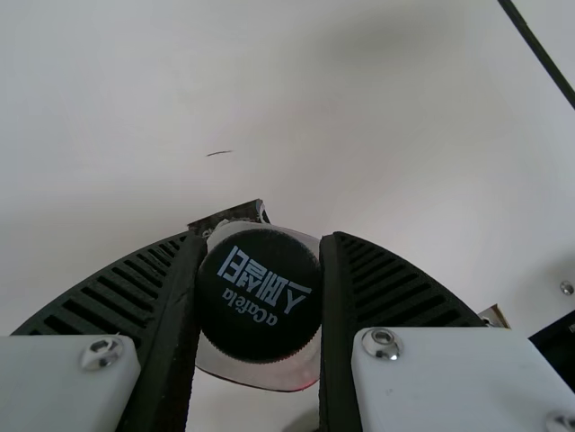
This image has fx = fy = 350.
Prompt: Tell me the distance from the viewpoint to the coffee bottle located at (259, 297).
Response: 102 mm.

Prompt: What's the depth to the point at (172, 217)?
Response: 319 mm.

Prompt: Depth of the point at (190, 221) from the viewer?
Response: 320 mm.

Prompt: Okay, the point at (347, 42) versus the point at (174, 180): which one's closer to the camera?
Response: The point at (174, 180).

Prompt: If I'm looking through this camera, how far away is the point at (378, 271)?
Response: 99 mm.

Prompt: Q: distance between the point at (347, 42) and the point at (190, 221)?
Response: 268 mm.

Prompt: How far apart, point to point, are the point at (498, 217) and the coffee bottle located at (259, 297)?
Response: 347 mm.

